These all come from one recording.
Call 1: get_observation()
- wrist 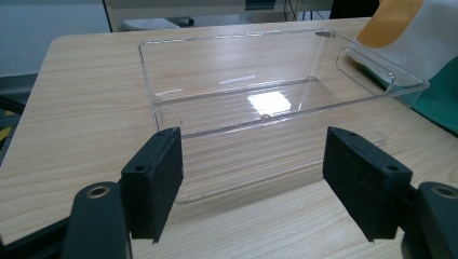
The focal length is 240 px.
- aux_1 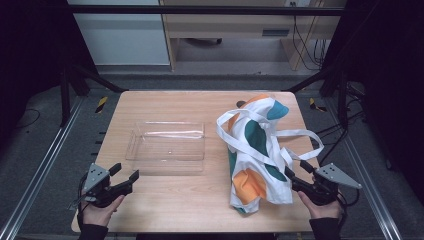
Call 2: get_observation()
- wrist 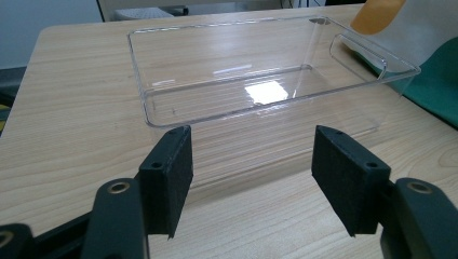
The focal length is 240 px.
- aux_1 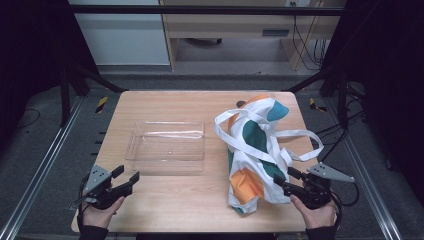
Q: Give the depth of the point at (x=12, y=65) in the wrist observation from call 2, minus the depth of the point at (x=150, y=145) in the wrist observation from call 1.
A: 44.2 inches
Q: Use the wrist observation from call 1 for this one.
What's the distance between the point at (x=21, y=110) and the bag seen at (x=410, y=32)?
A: 58.2 inches
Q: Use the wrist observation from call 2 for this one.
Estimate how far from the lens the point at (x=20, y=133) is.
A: 9.4 inches
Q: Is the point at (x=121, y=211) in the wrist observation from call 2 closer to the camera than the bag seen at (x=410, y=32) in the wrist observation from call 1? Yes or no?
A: yes
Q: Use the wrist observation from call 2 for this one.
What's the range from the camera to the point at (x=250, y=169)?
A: 8.9 inches
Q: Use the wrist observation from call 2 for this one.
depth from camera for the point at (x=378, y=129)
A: 10.8 inches
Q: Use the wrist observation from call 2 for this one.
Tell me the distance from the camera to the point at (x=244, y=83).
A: 12.8 inches
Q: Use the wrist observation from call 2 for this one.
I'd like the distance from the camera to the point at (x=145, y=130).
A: 9.9 inches
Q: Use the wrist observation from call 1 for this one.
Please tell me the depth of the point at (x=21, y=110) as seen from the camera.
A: 43.9 inches
